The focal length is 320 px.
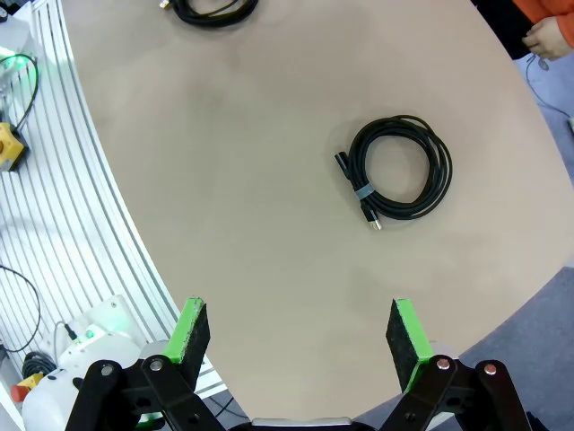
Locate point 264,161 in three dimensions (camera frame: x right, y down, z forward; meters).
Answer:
(-0.028, -0.072, 0.377)

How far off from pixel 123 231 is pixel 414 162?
47.6 cm

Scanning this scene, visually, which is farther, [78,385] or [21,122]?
[21,122]

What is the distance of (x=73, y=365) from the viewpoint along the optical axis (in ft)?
1.272

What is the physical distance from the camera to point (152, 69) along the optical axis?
0.378 metres

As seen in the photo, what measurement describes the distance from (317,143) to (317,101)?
5.3 cm

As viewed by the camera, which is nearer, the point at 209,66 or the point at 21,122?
the point at 209,66

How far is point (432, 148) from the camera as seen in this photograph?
358 mm

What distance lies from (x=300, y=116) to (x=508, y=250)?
0.333 m

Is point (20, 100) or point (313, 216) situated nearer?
point (313, 216)

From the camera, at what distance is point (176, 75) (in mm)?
378

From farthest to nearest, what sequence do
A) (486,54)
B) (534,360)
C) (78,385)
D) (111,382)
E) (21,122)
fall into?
1. (534,360)
2. (21,122)
3. (486,54)
4. (78,385)
5. (111,382)

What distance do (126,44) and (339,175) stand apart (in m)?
0.354

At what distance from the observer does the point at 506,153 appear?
0.376m

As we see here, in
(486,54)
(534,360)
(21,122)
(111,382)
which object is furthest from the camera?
(534,360)

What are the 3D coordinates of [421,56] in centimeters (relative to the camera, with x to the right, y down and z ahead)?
(18.1, -22.6, 37.7)

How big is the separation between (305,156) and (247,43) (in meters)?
0.171

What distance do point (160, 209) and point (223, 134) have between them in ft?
0.390

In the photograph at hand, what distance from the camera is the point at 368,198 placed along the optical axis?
35.6 centimetres

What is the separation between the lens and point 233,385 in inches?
14.78

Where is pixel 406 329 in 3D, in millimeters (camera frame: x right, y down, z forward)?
(44, 39, 111)

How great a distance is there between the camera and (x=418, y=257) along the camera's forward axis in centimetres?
37.6

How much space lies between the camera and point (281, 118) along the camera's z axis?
0.377 metres
